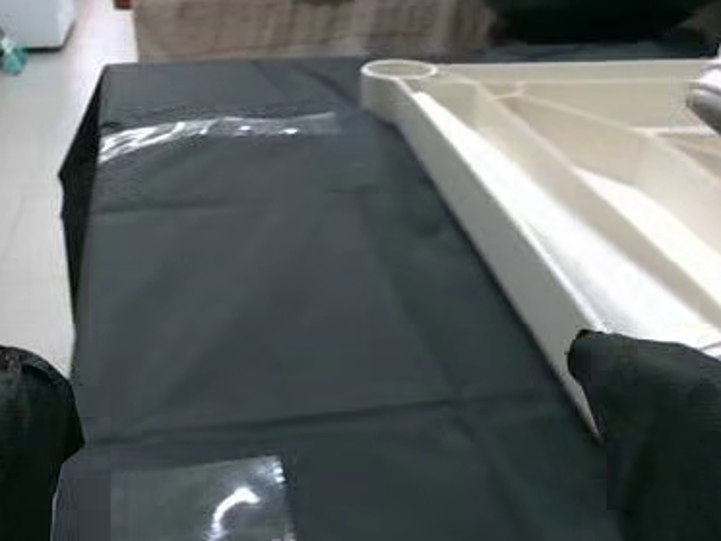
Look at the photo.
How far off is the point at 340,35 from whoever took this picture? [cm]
125.6 cm from the camera.

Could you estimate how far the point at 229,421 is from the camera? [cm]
28.2 cm from the camera.

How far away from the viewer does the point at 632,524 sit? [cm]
About 9.3 cm.

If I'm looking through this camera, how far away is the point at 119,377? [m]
Estimated at 0.302 m.

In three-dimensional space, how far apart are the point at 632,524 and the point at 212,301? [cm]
Around 28.2 cm, point to point.

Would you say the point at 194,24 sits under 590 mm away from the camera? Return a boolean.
False

